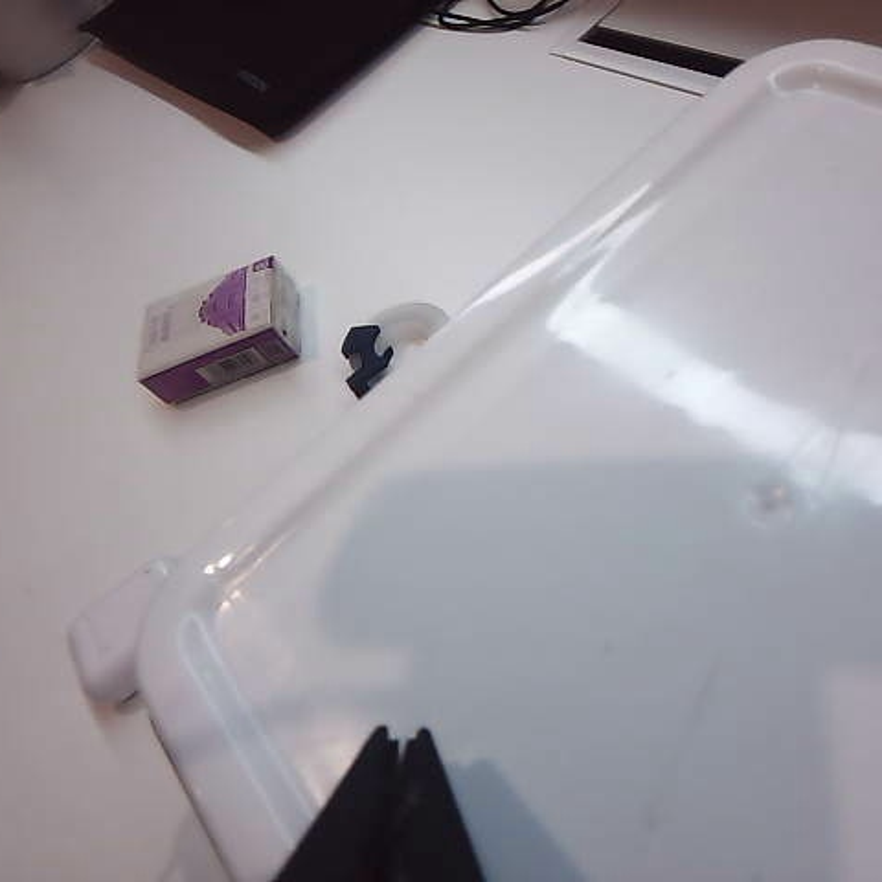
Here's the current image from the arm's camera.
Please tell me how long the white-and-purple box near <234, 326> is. It's about 8.2 centimeters long.
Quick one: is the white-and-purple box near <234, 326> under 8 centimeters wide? yes
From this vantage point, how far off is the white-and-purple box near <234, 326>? I'd say 39.3 centimeters.
